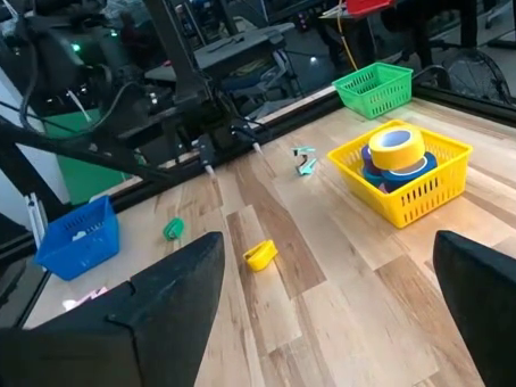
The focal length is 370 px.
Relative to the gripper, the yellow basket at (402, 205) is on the right.
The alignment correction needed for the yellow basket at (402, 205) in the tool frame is 97 mm right and 101 mm down.
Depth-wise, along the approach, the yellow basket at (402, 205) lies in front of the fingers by 254 mm.
